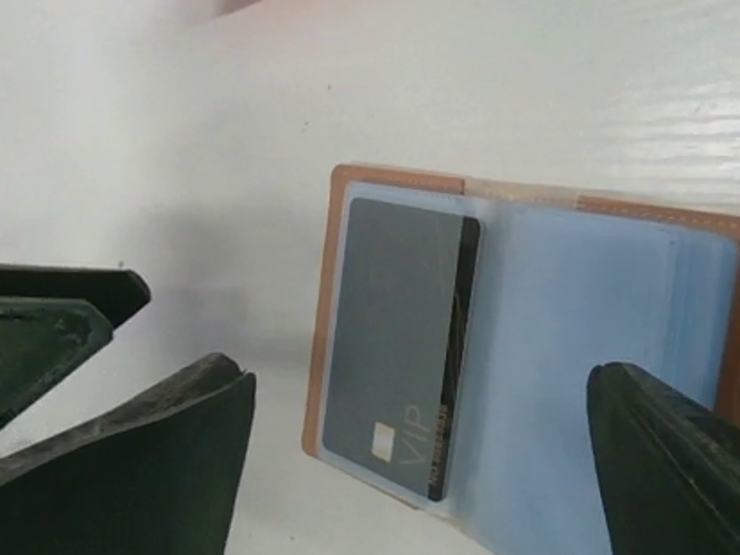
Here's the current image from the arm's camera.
Would a gripper starting at the left edge of the image have less or more risk of hitting the wallet than one at the right edge?
Answer: less
If we cropped this photo down to only its left half, would the wallet still be in it?
Answer: no
